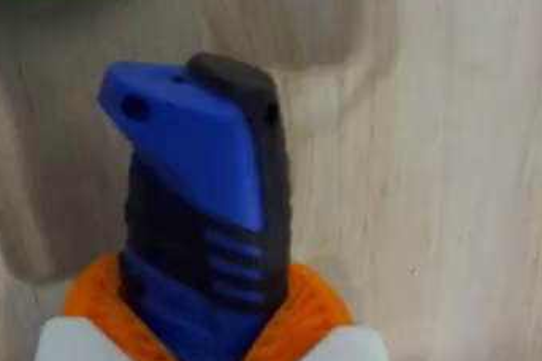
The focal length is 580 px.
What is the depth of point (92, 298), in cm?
16.8
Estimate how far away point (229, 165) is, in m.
0.149
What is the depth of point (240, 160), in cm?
14.9
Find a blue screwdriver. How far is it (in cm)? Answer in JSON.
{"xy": [200, 198], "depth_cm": 15.0}
